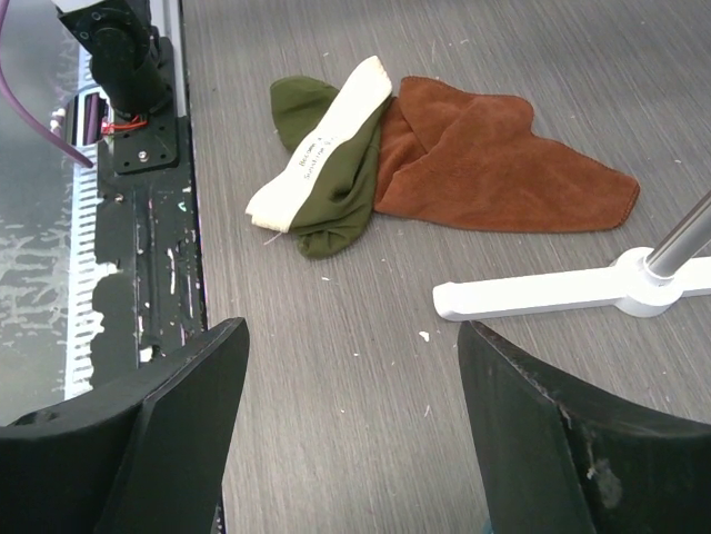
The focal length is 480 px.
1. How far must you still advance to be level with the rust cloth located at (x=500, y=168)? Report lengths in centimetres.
About 28.4 centimetres
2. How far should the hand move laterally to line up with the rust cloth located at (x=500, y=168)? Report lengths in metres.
Right 0.137 metres
